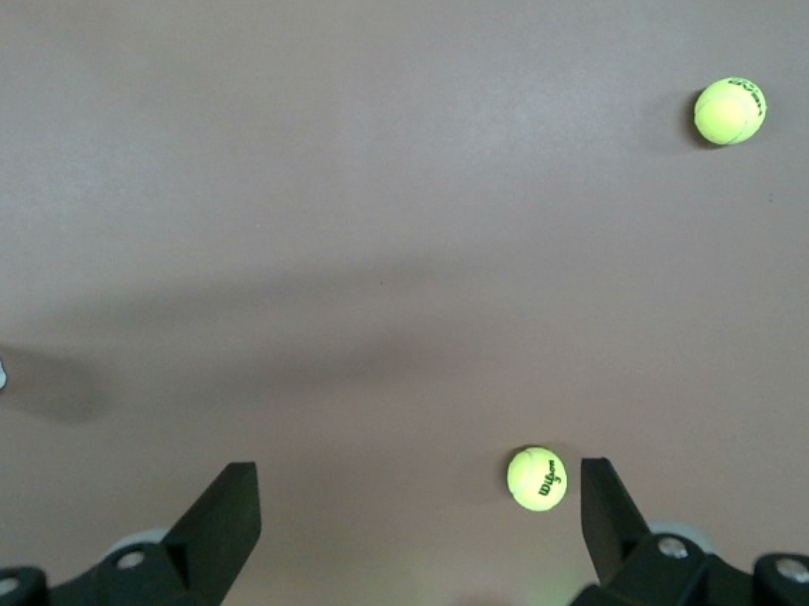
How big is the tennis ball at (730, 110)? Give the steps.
Actual size ≈ 6.4 cm
Edges: (730, 78), (730, 143)
Apparent size = 143 − 78 = 65 px
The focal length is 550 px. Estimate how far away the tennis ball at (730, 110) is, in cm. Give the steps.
Distance from the camera = focal length × actual size / apparent size = 550 × 6.4 / 65 = 54.2 cm
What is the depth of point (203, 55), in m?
0.59
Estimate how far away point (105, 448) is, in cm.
66.8
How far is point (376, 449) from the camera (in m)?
0.67
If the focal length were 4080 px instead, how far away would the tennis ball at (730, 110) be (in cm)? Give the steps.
Distance from the camera = focal length × actual size / apparent size = 4080 × 6.4 / 65 = 401.7 cm
